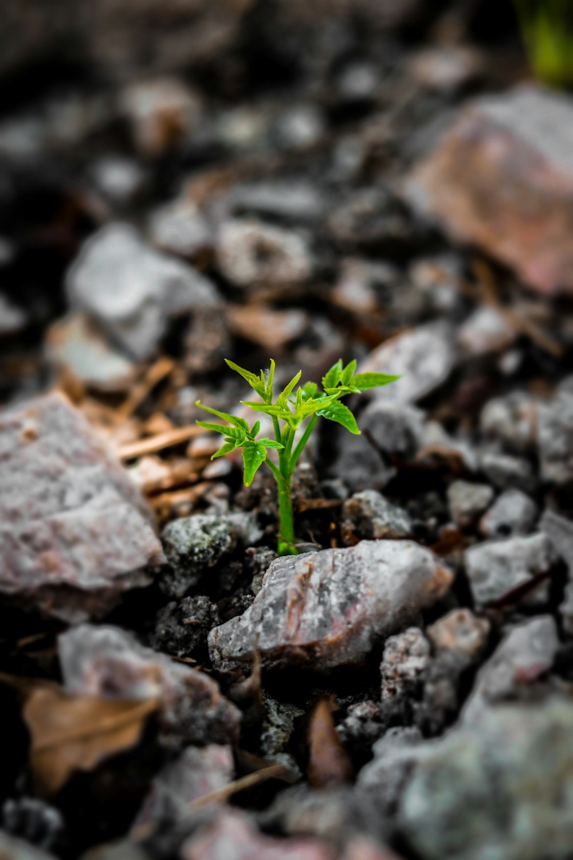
Measure longest side of the stone fragment at (332, 605). Use cm. A rough figure will do. Return JSON. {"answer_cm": 5}
Check the length of the green leaf at (372, 380). Use cm. A rough figure will do. Return JSON. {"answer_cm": 1}
what is distance of the green leaf at (372, 380) to the camera
Use cm. A rough figure will do. Return JSON. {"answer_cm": 21}
How far do you reckon the stone fragment at (332, 605) is from the brown dried leaf at (325, 750) in cm? A rough figure will do. Return JSON. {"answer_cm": 3}
